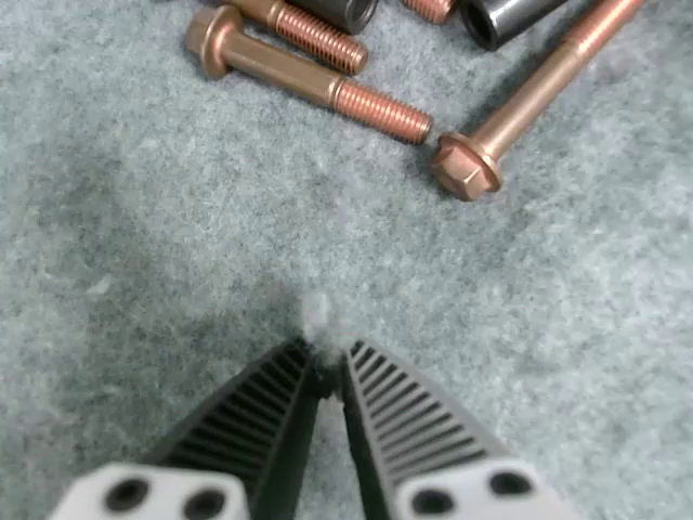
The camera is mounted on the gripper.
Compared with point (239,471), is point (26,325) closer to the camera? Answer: nope
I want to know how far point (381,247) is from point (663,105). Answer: 3.1 in
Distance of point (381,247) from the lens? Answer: 5.1 in
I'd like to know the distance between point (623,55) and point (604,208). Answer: 1.5 in
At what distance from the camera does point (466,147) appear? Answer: 4.8 in
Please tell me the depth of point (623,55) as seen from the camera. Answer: 4.9 in
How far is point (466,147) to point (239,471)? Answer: 3.5 in
